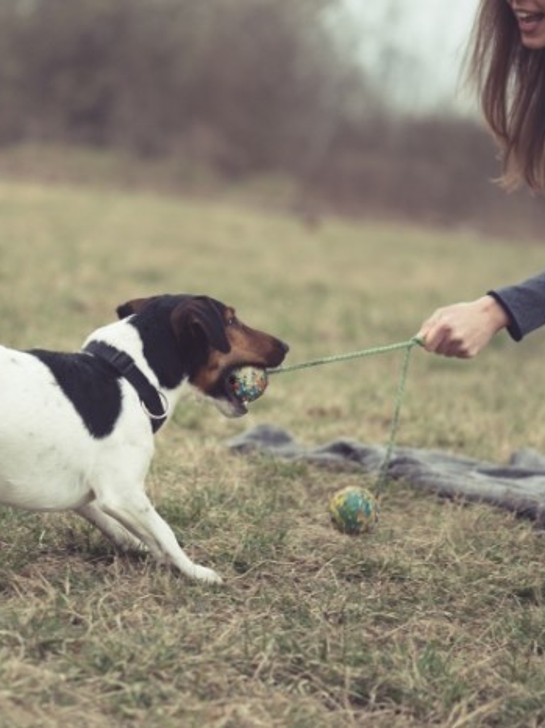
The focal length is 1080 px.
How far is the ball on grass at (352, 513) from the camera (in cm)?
410.5
